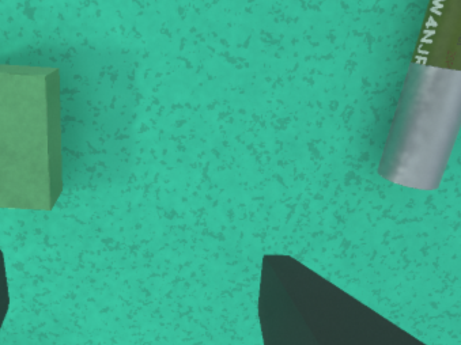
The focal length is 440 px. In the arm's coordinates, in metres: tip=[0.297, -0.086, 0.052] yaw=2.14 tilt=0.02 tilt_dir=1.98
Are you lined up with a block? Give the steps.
Block: at (11, 135)
Spot straight below the gripper: (146, 178)
Offset right in the image ~ -0.045 m
Offset up in the image ~ 0.023 m
Image right, in the arm's axes = (cos(yaw), sin(yaw)) = (cos(2.14), sin(2.14)) = (-0.539, 0.842)
Image up, in the arm's axes = (-sin(yaw), cos(yaw)) = (-0.842, -0.539)
Move = offset right * image right + offset up * image up = -0.045 * (-0.539, 0.842) + 0.023 * (-0.842, -0.539) = (0.005, -0.050) m
Target = tip + move = (0.297, -0.086) + (0.005, -0.050) = (0.302, -0.136) m
Length of the move = sqrt(0.005**2 + (-0.050)**2) = 0.050 m
Lined up (within 0.02 m)? 0.050 >= 0.02, so no
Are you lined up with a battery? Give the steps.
Battery: at (442, 75)
Spot straight below the gripper: (146, 178)
Offset right in the image ~ 0.096 m
Offset up in the image ~ 0.044 m
Image right, in the arm's axes = (cos(yaw), sin(yaw)) = (cos(2.14), sin(2.14)) = (-0.539, 0.842)
Image up, in the arm's axes = (-sin(yaw), cos(yaw)) = (-0.842, -0.539)
Move = offset right * image right + offset up * image up = 0.096 * (-0.539, 0.842) + 0.044 * (-0.842, -0.539) = (-0.089, 0.057) m
Target = tip + move = (0.297, -0.086) + (-0.089, 0.057) = (0.208, -0.029) m
Length of the move = sqrt((-0.089)**2 + 0.057**2) = 0.106 m
Lined up (within 0.02 m)? 0.106 >= 0.02, so no
